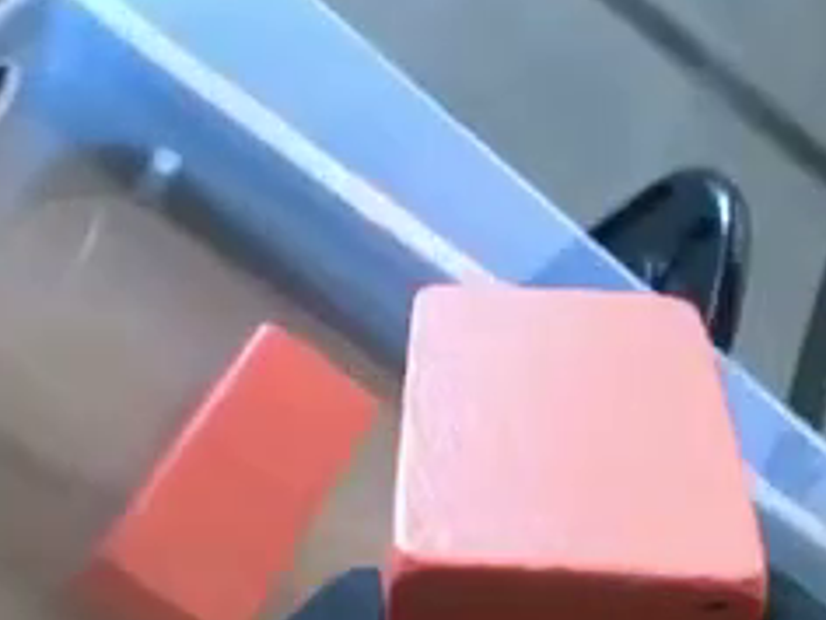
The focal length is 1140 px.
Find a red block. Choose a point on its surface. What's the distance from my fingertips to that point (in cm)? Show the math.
Where the fingertips would meet: at (539, 614), depth ~ 10.9 cm
Red block: at (572, 614), depth ~ 8.7 cm
Forward = object depth - fingertip depth = 8.7 - 10.9 = -2.2 cm
Right of the fingertips ~ 0.0 cm
Down from the fingertips ~ -0.4 cm
Distance = sqrt(forward**2 + right**2 + down**2) = sqrt((-2.2)**2 + 0.0**2 + (-0.4)**2) = 2.2 cm
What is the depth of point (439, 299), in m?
0.12
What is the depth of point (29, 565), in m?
0.22
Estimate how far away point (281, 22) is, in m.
0.20
